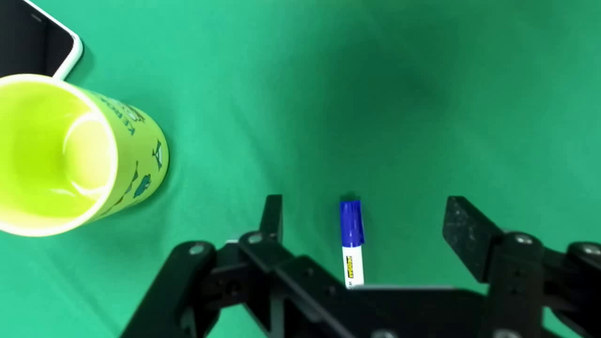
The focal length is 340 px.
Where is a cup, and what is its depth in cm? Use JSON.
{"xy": [84, 151], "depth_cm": 26.2}
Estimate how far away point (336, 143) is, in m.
0.284
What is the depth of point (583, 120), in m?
0.300
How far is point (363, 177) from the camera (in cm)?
28.6
